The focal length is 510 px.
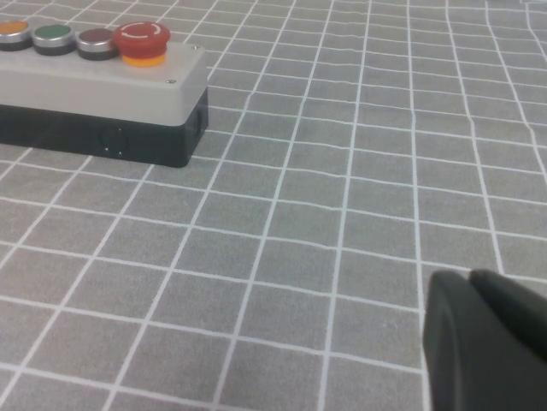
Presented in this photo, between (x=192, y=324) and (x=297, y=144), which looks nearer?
(x=192, y=324)

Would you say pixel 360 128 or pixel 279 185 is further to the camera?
pixel 360 128

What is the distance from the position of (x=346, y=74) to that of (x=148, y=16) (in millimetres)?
258

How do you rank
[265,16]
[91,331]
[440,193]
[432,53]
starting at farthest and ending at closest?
[265,16], [432,53], [440,193], [91,331]

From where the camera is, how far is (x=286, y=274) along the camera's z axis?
301 millimetres

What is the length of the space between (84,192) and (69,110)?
5.9 cm

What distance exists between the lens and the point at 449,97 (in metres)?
0.48

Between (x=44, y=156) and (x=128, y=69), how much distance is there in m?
0.10

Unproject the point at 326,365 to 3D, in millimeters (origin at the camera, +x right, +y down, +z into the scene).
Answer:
(30, 76, 255)

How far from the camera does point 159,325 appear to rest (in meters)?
0.27

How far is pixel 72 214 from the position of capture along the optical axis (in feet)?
1.10

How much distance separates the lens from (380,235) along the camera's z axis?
33.0 cm

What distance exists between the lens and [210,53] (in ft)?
1.76

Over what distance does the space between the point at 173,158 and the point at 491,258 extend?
22.3 cm

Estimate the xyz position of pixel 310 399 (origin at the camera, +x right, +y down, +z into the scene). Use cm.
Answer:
(2.1, 8.7, 24.1)

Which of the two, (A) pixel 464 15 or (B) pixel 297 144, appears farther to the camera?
(A) pixel 464 15

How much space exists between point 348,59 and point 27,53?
1.008 ft

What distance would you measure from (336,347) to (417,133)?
9.02 inches

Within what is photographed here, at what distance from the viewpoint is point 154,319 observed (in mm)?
274

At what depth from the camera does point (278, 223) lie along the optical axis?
33.6 cm

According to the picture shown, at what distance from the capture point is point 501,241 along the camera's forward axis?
32.9 centimetres

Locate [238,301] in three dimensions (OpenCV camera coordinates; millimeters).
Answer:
(-15, 50, 284)

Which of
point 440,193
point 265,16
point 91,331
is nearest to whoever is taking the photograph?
point 91,331
